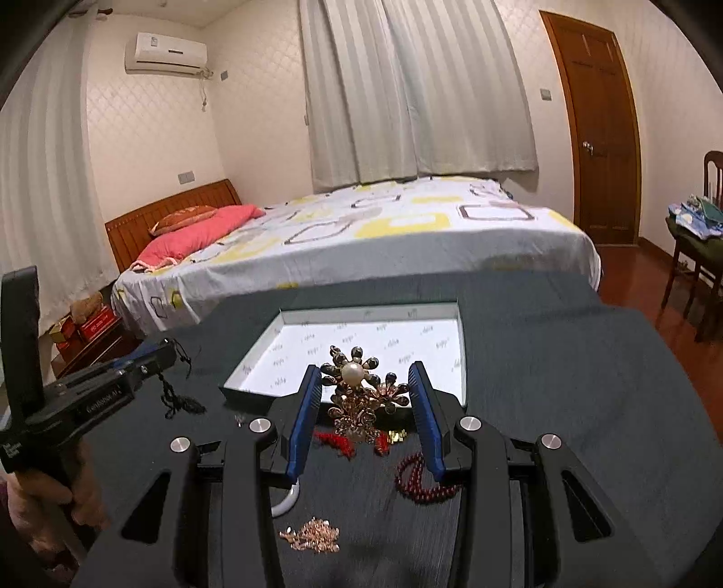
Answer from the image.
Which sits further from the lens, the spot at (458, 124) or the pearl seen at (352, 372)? spot at (458, 124)
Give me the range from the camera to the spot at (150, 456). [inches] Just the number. 10.5
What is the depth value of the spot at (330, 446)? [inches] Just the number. 10.9
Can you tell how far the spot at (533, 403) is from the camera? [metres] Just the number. 0.259
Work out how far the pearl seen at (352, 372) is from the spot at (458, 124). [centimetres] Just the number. 197.6
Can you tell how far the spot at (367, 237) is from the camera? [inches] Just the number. 27.0
